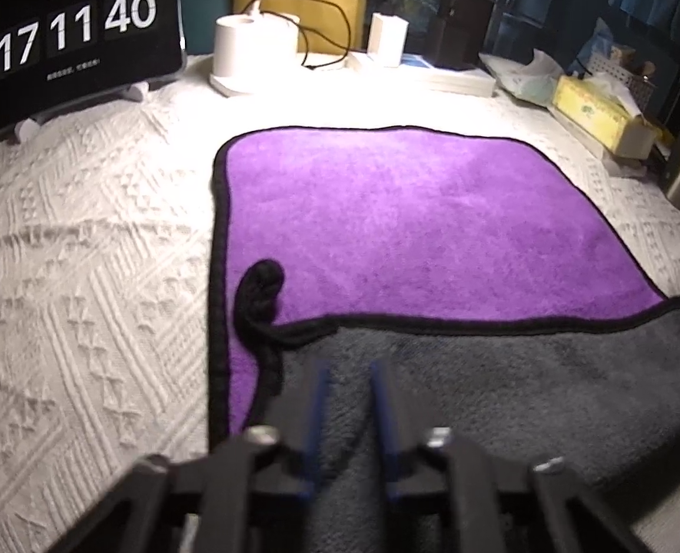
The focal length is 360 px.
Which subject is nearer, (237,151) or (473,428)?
(473,428)

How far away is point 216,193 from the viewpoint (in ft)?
0.67

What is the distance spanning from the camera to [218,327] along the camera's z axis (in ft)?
0.48

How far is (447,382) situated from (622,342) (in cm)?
11.8

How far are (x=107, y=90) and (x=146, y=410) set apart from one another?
336mm

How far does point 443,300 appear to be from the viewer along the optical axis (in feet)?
0.56

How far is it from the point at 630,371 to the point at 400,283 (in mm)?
136

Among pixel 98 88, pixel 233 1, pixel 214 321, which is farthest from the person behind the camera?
pixel 233 1

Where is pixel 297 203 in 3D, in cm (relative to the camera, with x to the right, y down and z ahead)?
(-2.4, -4.2, 20.4)

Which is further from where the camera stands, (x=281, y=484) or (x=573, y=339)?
(x=573, y=339)

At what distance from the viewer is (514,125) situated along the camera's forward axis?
1.167 feet

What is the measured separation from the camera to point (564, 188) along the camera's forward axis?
26.7 centimetres

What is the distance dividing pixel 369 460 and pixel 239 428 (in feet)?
0.16

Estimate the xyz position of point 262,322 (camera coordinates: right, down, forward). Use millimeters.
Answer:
(-32, 19, 146)

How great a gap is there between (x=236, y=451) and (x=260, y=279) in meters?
0.10

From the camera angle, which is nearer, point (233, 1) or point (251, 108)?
point (251, 108)

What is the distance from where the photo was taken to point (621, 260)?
213 mm

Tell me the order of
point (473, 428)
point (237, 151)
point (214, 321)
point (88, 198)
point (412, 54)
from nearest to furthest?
point (473, 428), point (214, 321), point (88, 198), point (237, 151), point (412, 54)

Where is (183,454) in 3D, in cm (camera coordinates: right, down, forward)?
(-5.8, 6.5, 11.2)

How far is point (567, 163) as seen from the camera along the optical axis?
0.32 metres

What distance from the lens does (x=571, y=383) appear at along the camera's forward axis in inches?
5.39

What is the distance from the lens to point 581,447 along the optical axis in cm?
10.9

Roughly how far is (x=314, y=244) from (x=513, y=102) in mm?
408
